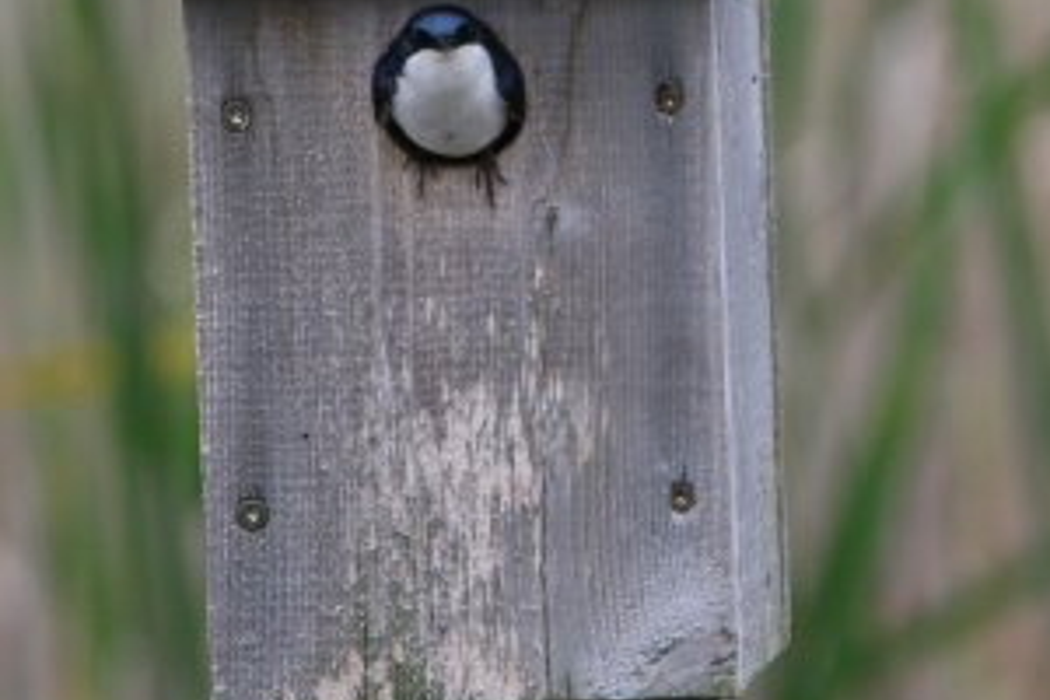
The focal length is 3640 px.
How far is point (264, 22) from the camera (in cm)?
96.1
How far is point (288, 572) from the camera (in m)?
0.960
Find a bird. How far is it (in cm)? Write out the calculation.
Pixel: (449, 92)
Opposite edges: (418, 12), (491, 204)
Size in the image = sqrt((491 - 418)**2 + (204 - 12)**2) = 205 px
Real size ~ 5.3 cm
Depth = focal length * real size / size in the image = 3640 * 5.3 / 205 = 94.1 cm
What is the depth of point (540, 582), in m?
0.950
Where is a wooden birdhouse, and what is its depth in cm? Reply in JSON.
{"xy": [439, 299], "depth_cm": 95.6}
